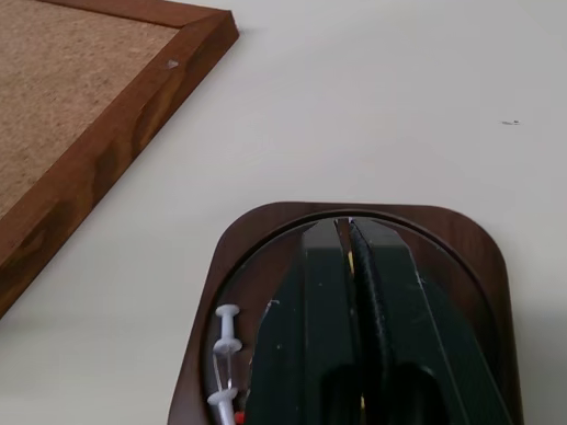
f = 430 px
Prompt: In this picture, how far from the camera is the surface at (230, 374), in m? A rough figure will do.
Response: It's roughly 0.12 meters from the lens.

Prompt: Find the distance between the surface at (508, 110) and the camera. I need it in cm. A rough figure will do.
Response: That's 17 centimeters.

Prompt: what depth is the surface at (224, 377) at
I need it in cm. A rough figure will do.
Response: 12 centimeters.

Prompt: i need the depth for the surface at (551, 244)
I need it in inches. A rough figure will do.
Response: Close to 5 inches.

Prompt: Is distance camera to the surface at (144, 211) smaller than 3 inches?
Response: no

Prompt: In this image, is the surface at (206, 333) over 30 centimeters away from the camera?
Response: no

